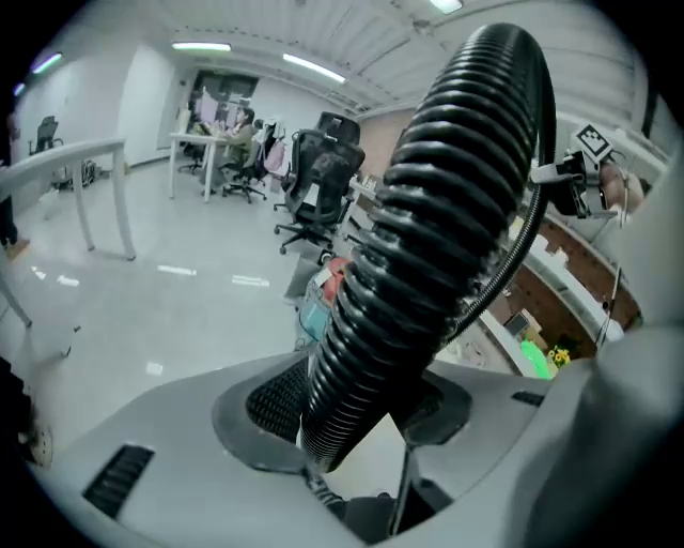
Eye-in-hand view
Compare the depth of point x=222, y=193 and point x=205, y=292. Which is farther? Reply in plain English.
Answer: Of the pair point x=222, y=193 and point x=205, y=292, the one farther out is point x=222, y=193.
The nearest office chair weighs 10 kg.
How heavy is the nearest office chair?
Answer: 10 kg
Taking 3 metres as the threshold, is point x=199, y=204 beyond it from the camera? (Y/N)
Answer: N
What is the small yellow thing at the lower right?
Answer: It looks like a small bunch of yellow flowers.
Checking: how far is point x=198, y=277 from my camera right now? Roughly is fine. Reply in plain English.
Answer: Measured from the camera, point x=198, y=277 is 0.8 metres away.
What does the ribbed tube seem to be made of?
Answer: Flexible plastic or rubber
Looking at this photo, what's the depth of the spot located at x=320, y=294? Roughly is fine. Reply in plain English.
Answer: In camera coordinates, the spot located at x=320, y=294 has a depth of 0.7 metres.
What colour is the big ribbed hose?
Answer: Black
